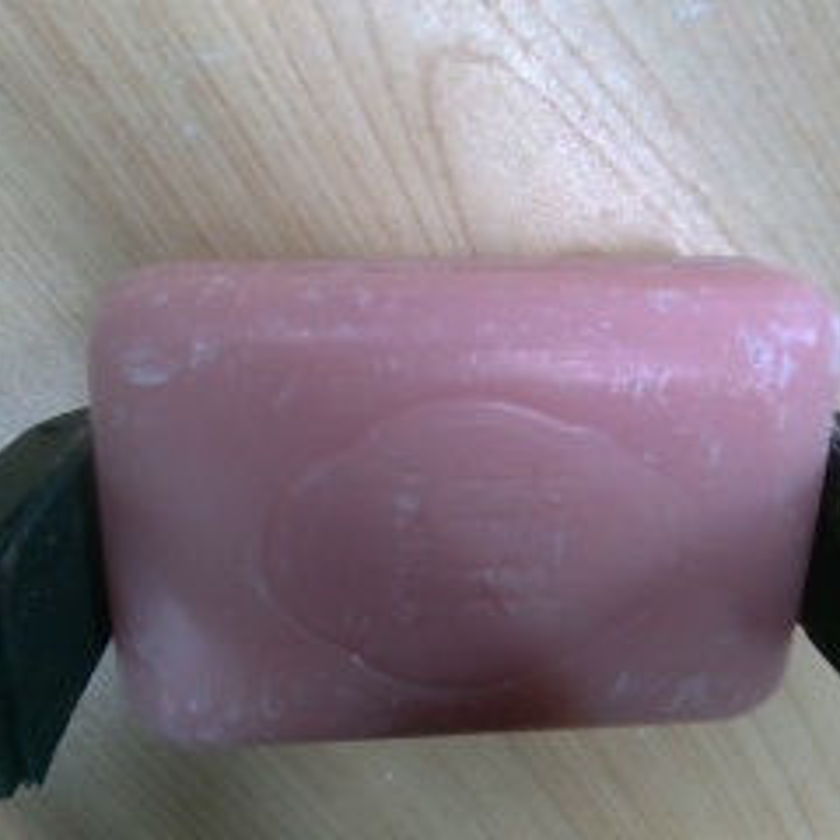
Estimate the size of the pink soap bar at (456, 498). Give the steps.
Real size ~ 6.9 cm
Endpoints: (102, 507), (815, 490)
Size in the image = sqrt((815 - 102)**2 + (507 - 490)**2) = 713 px
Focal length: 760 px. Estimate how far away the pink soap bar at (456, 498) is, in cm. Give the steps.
Depth = focal length * real size / size in the image = 760 * 6.9 / 713 = 7.4 cm
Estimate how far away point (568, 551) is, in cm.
7.1
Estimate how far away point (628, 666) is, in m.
0.08
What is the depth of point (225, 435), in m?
0.07
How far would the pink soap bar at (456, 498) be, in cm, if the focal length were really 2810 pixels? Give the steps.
Depth = focal length * real size / size in the image = 2810 * 6.9 / 713 = 27.2 cm
